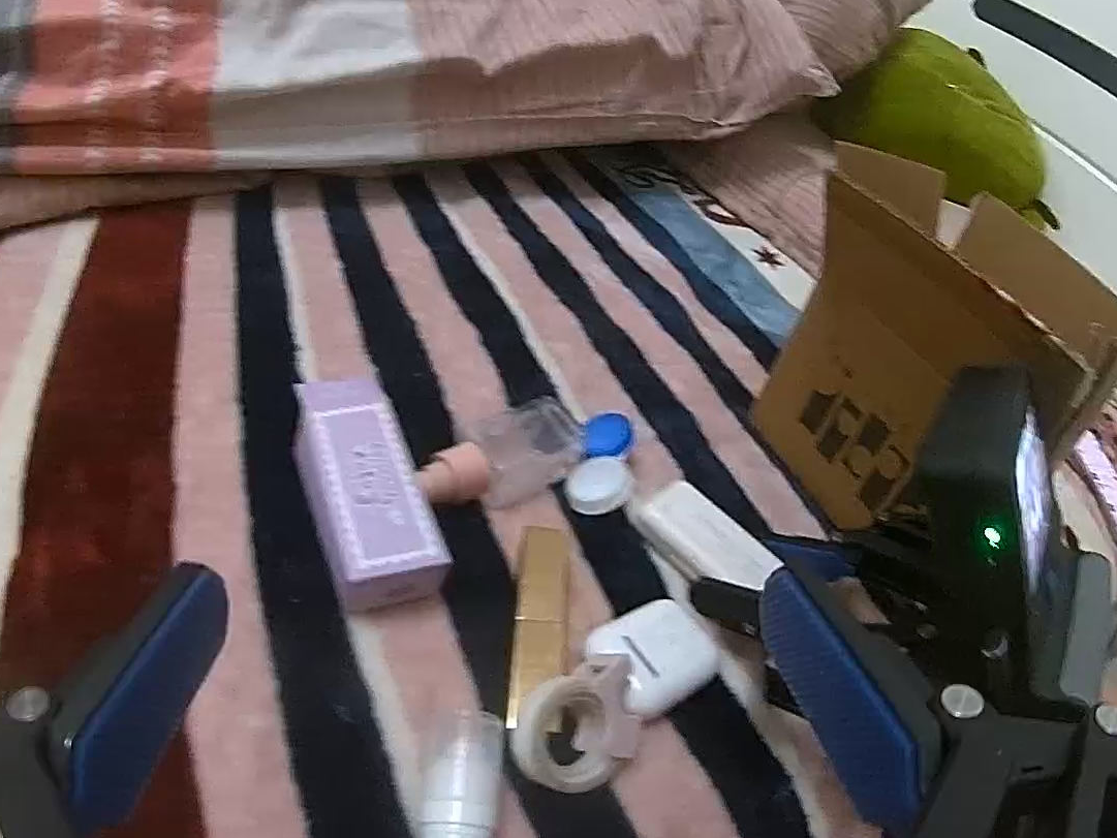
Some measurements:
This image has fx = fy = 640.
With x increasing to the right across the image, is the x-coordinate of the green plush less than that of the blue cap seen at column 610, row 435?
No
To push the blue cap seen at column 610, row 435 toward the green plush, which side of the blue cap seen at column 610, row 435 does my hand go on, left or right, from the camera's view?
Left
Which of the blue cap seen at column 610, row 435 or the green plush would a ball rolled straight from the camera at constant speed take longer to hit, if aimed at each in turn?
The green plush
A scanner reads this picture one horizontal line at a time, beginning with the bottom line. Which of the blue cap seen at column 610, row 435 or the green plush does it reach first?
The blue cap
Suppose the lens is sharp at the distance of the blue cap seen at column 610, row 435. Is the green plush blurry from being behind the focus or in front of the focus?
Behind the focus
